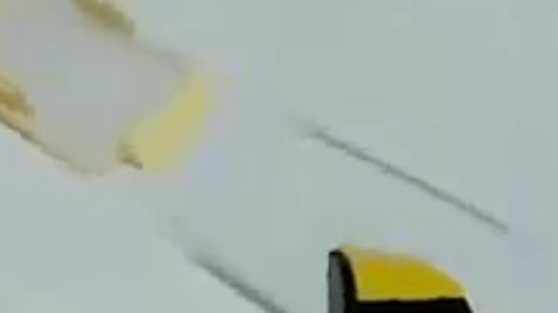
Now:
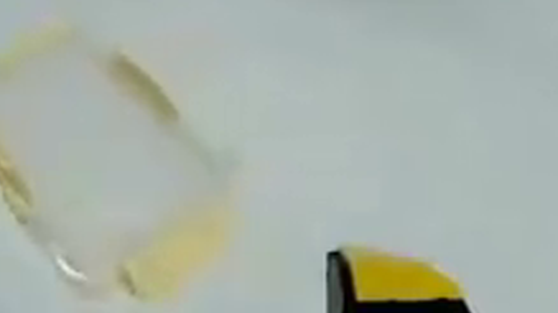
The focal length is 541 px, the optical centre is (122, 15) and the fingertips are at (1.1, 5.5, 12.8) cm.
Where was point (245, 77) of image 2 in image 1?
out of view
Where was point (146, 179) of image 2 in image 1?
[123, 83]
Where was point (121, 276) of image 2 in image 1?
[118, 155]
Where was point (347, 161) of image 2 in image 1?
[290, 49]
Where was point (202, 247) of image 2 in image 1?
[183, 125]
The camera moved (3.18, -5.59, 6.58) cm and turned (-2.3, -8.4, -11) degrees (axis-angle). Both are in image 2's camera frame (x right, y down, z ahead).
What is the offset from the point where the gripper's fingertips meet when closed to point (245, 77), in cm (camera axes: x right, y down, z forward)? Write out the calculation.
Match in image 1: out of view, so can't triangulate
Depth ≈ 34.8 cm
Right of the camera ≈ 8.1 cm
Down from the camera ≈ 4.1 cm
Offset = (right, down, depth) - fingertips = (8.1, 4.1, 34.8) - (1.1, 5.5, 12.8) = (7.0, -1.4, 22.0) cm
Would closing now pinch that exact spot? no
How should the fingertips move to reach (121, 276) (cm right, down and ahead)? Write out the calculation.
Match in image 1: (118, 155)
Lens distortion: too large to triangulate
Depth ≈ 24.6 cm
Right of the camera ≈ -0.1 cm
Down from the camera ≈ 13.0 cm
Offset = (right, down, depth) - fingertips = (-0.1, 13.0, 24.6) - (1.1, 5.5, 12.8) = (-1.2, 7.5, 11.8) cm
Would closing now pinch that exact spot? no
